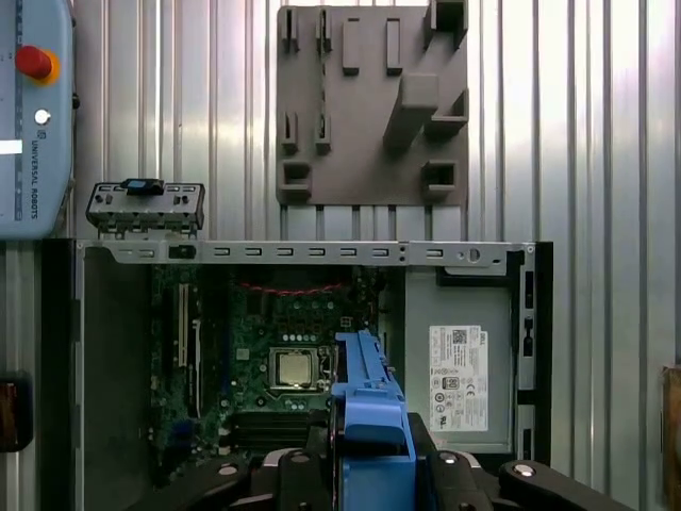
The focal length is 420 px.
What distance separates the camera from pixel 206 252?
11.49 inches

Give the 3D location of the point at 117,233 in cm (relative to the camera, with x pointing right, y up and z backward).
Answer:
(-18.2, 2.2, -34.1)

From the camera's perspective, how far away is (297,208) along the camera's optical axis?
1.519 ft

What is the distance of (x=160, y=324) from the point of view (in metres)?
0.447

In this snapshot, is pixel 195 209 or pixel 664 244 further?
pixel 664 244

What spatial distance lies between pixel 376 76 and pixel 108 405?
1.336 ft

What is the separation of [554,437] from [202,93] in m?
0.547

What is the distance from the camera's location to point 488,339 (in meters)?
0.304

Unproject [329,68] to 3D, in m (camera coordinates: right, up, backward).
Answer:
(-0.012, 0.208, -0.453)

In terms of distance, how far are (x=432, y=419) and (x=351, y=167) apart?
0.883 feet

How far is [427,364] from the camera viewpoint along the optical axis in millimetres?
306

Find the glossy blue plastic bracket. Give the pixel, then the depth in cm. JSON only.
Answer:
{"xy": [367, 415], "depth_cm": 12.1}

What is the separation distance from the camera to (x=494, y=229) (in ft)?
1.518

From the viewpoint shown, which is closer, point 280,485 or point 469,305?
point 280,485

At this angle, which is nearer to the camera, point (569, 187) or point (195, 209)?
point (195, 209)

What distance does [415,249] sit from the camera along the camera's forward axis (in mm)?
291

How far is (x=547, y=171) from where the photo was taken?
46.3 cm

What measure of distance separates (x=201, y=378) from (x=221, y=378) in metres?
0.051
